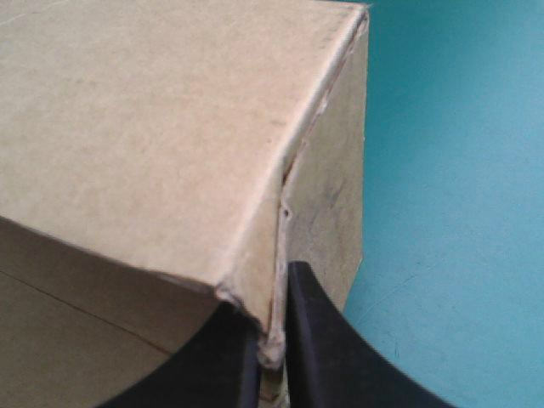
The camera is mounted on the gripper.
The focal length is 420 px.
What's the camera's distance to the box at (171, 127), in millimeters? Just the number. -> 108
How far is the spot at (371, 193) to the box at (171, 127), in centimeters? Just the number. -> 20.2
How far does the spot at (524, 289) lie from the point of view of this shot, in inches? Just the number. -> 9.3
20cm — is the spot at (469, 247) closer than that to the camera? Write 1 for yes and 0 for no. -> 0
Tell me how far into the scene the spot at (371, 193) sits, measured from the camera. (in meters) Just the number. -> 0.285
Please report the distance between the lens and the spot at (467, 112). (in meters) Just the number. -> 0.308
